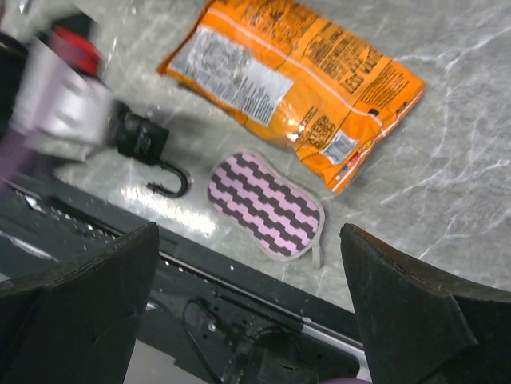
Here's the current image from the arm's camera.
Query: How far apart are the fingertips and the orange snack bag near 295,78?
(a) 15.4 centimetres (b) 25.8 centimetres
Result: (b)
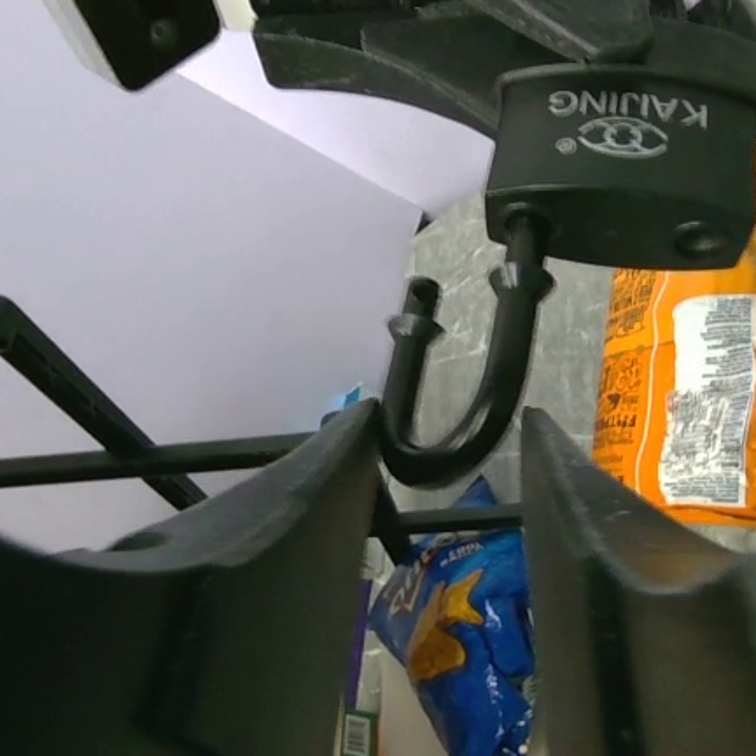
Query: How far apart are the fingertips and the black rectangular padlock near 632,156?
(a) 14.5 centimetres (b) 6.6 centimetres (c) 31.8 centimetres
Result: (b)
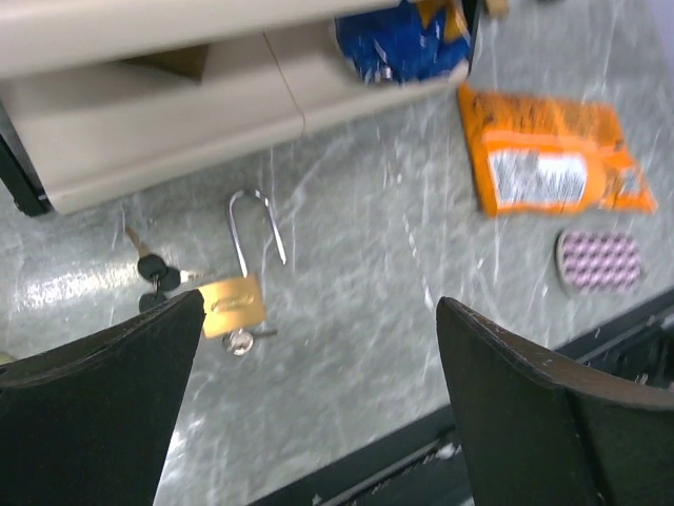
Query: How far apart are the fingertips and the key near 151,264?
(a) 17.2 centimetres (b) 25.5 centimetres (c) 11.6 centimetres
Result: (b)
